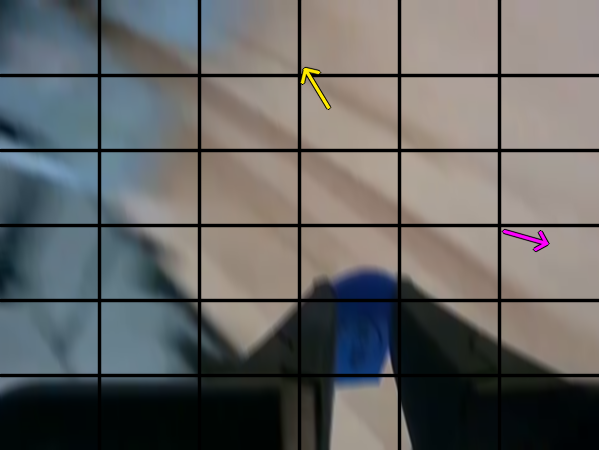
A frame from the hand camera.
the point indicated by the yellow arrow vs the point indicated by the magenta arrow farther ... the point indicated by the yellow arrow
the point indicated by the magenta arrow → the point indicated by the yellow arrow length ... 21.3 cm
